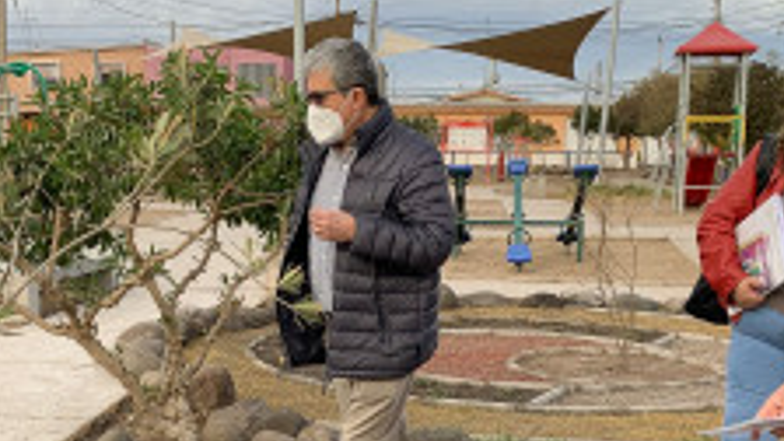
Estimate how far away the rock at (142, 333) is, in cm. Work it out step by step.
Endpoints: (113, 346), (164, 337)
Physical size: about 35.3 cm
Size in the image = sqrt((164 - 113)^2 + (346 - 337)^2) = 52 px
Focal length: about 1350 px
Distance from the camera = focal length * physical size / size in the image = 1350 * 35.3 / 52 = 916.4 cm
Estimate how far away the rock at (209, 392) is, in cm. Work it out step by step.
Endpoints: (188, 399), (233, 379)
Physical size: about 27.3 cm
Size in the image = sqrt((233 - 188)^2 + (399 - 379)^2) = 49 px
Distance from the camera = focal length * physical size / size in the image = 1350 * 27.3 / 49 = 752.1 cm
